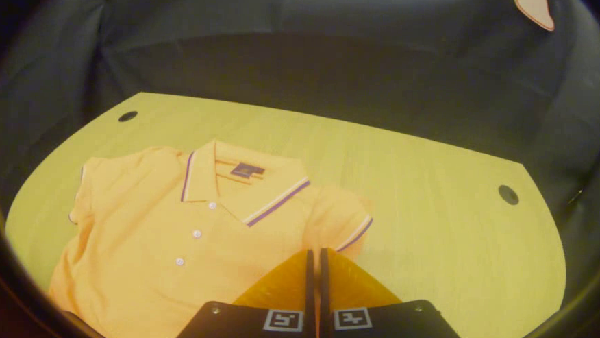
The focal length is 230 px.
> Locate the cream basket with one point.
No cream basket in view, so I can't say.
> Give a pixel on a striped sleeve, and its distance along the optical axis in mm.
column 348, row 219, 205 millimeters
